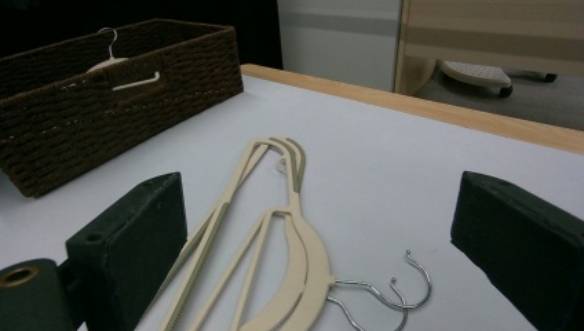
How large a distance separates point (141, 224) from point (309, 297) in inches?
7.94

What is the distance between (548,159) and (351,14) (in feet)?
4.390

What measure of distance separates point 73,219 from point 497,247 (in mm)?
411

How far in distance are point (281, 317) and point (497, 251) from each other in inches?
7.43

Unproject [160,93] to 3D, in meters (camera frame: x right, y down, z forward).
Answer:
(-0.201, -0.111, 0.459)

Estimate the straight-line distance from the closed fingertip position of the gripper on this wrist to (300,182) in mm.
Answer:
245

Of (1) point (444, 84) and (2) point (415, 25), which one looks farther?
(1) point (444, 84)

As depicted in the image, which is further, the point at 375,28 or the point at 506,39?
the point at 375,28

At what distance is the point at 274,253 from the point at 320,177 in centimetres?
11.6

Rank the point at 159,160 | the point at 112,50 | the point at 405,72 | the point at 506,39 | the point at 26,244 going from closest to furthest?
the point at 26,244 < the point at 159,160 < the point at 112,50 < the point at 506,39 < the point at 405,72

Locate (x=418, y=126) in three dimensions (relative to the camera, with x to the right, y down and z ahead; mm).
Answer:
(180, -55, 425)

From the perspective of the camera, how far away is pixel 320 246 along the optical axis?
0.919 ft

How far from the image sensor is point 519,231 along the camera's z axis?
70 mm

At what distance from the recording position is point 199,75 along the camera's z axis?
0.499 m

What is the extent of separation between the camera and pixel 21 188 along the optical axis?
368mm

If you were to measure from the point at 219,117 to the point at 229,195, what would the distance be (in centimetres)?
20.9

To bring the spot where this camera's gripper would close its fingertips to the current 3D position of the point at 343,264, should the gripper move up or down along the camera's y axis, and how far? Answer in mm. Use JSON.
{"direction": "down", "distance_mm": 81}

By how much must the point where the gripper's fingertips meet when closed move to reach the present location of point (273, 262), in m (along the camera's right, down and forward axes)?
(-0.025, 0.083, 0.161)

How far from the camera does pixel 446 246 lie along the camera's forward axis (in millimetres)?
268

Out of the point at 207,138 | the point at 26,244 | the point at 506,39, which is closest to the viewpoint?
the point at 26,244

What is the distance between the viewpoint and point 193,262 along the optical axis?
278mm

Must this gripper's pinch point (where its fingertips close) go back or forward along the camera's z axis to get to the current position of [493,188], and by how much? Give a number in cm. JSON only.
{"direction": "back", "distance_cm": 3.3}

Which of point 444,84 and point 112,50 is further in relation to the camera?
point 444,84

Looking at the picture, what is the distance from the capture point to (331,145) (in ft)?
1.347

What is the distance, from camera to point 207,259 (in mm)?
284

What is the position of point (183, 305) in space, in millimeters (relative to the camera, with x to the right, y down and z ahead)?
(-90, 117, 249)

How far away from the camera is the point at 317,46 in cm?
166.3
